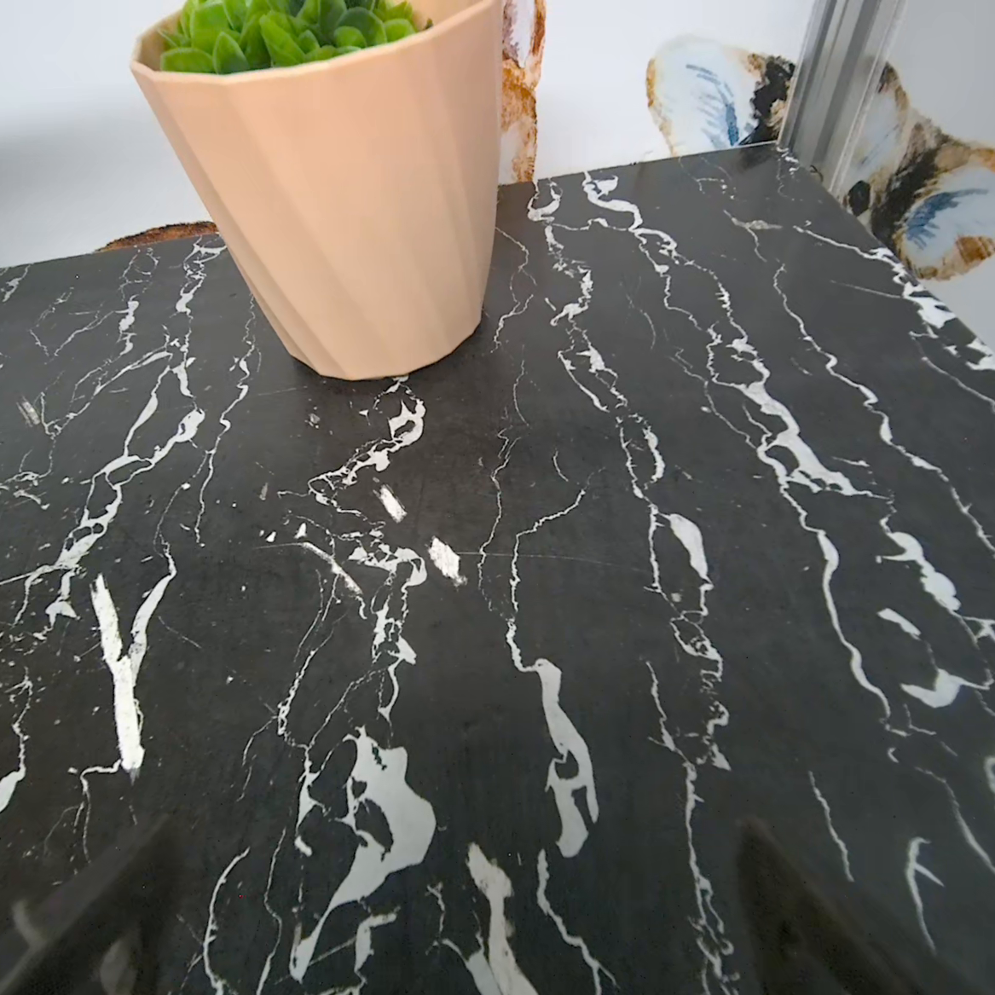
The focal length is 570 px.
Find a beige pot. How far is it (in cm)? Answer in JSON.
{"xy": [338, 158], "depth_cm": 18.6}
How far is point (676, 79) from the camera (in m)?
0.376
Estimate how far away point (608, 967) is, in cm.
13.7
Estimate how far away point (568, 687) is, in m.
0.178
